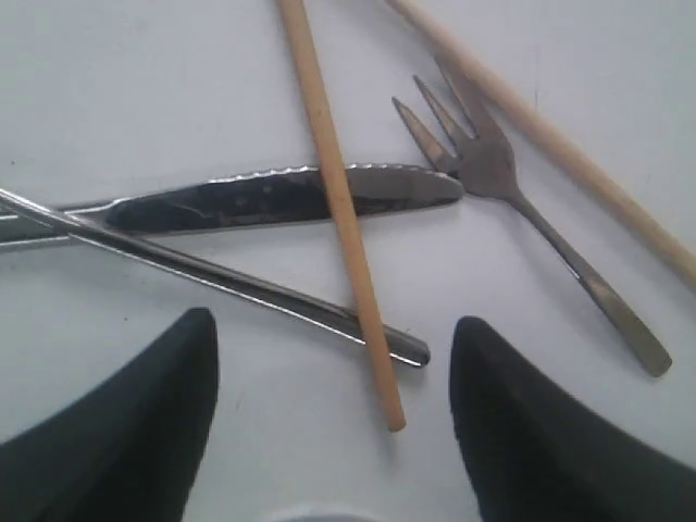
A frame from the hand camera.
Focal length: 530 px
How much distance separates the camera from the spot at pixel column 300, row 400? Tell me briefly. About 18.7 centimetres from the camera.
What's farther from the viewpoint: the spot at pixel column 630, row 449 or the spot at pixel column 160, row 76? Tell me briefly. the spot at pixel column 160, row 76
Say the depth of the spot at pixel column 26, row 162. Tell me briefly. Maybe 15.7 centimetres.
